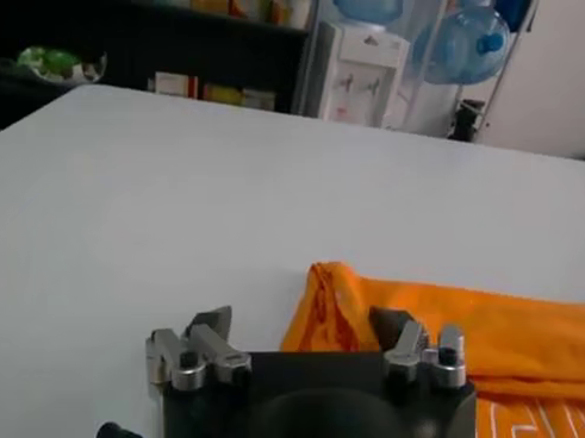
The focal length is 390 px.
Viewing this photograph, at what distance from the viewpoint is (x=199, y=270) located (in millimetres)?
262

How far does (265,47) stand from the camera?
1.709m

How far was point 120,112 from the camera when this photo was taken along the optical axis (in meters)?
0.497

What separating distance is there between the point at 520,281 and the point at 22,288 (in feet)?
1.172

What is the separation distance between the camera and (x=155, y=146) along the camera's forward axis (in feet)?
1.400

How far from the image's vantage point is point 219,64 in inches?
68.13

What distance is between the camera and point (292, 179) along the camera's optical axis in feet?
1.364

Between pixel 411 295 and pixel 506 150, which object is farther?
pixel 506 150

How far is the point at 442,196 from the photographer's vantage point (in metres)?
0.446

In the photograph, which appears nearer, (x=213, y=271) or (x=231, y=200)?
(x=213, y=271)

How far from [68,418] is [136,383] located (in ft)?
0.099

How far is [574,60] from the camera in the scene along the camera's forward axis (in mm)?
1913

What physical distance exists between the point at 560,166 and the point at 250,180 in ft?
1.767

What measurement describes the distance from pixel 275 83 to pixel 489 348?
1703mm

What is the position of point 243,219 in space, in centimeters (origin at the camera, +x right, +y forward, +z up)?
(-4.1, 33.0, -0.1)

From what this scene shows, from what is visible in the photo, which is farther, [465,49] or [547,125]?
[547,125]

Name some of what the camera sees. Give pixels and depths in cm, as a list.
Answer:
- T-shirt (523, 344): 25.2 cm

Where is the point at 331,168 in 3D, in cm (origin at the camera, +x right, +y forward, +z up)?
(4.5, 46.0, 5.9)
